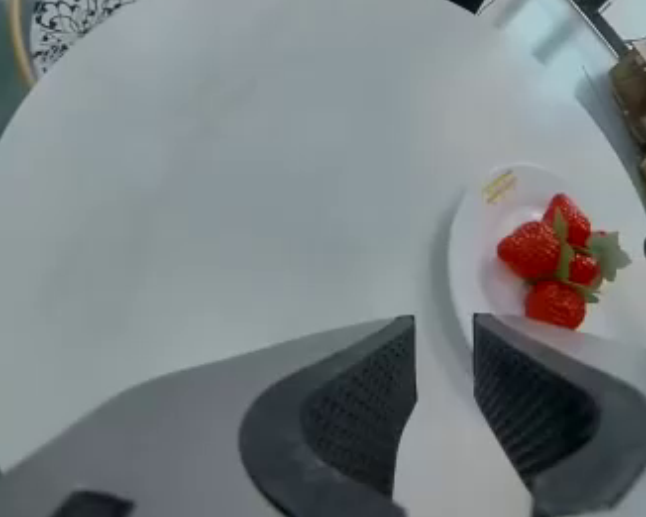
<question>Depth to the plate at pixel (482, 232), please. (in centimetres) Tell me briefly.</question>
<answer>The depth of the plate at pixel (482, 232) is 16.7 centimetres.</answer>
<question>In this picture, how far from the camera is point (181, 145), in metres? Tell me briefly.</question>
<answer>From where the picture was taken, point (181, 145) is about 0.154 metres away.</answer>
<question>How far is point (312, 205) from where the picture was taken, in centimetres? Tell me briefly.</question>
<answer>The depth of point (312, 205) is 15.9 centimetres.</answer>
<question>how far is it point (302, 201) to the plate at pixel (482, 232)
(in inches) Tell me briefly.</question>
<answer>Measured in 3D, the distance from point (302, 201) to the plate at pixel (482, 232) is 4.3 inches.</answer>
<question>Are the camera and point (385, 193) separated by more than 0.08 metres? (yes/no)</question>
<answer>yes</answer>
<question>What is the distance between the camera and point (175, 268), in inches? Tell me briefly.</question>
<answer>Point (175, 268) has a depth from the camera of 5.6 inches.</answer>
